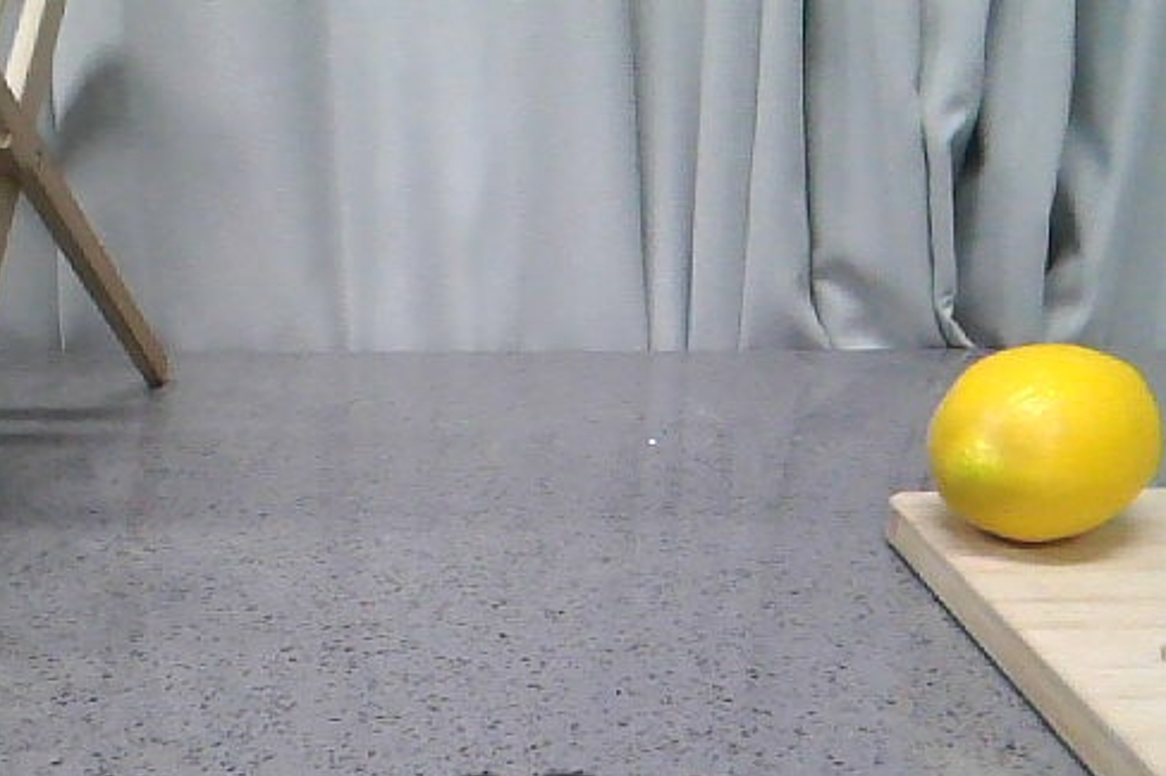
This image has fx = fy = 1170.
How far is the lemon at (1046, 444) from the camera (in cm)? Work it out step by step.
Physical size ≈ 6.5 cm
Edge pixels: (1046, 345), (1046, 543)
Size in pixels = 543 - 345 = 198 px
Distance from the camera = focal length · physical size / size in pixels = 1170 · 6.5 / 198 = 38.4 cm
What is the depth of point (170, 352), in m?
0.750
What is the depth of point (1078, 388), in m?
0.371
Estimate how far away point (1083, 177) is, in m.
0.730
